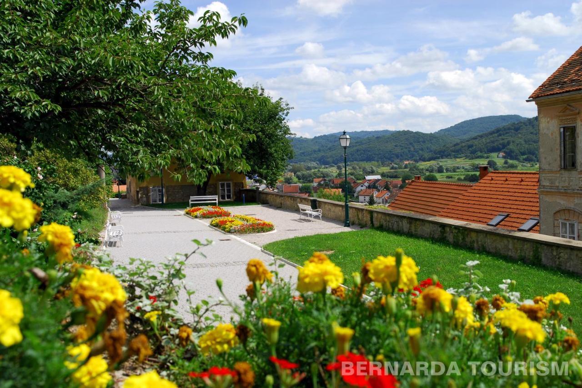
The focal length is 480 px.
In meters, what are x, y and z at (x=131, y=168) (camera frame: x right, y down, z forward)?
(-2.68, -0.43, 8.00)

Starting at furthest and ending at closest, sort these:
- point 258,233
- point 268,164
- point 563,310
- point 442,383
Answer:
point 268,164 → point 258,233 → point 563,310 → point 442,383

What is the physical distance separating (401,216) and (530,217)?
9.45 metres

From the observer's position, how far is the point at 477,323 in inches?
121

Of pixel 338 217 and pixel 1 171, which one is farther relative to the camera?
pixel 338 217

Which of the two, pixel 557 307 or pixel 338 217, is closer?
pixel 557 307

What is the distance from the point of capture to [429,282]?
371 cm

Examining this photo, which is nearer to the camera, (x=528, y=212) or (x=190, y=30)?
(x=190, y=30)

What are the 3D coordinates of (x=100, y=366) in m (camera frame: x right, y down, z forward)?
(-0.80, 0.73, 2.02)

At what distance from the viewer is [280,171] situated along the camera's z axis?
113ft

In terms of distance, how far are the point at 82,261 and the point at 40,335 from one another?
2.88m

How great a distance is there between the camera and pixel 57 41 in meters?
7.32

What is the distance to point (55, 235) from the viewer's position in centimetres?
264

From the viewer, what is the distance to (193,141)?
8.07m

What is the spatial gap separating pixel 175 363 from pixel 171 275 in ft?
3.01

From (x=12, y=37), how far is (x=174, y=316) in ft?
19.0

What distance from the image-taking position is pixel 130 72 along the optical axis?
7.51 m

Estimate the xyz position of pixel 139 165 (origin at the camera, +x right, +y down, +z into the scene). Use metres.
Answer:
(-2.41, -0.45, 7.59)

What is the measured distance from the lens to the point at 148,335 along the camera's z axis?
152 inches

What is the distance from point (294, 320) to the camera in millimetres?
2707

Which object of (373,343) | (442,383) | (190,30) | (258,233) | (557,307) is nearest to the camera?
(442,383)

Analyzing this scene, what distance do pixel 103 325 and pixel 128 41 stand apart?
6.84 m

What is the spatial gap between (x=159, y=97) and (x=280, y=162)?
26.5 metres
